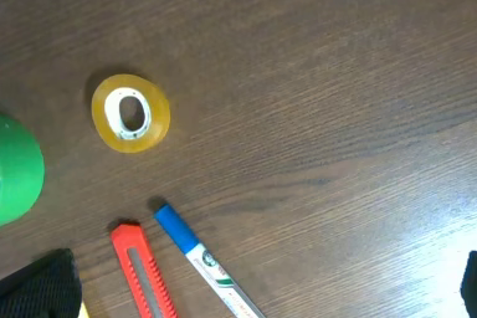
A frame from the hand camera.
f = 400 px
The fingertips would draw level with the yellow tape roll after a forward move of 202 mm.
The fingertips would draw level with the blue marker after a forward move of 152 mm.
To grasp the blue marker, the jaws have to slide left.
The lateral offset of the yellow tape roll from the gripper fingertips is 111 mm to the left.
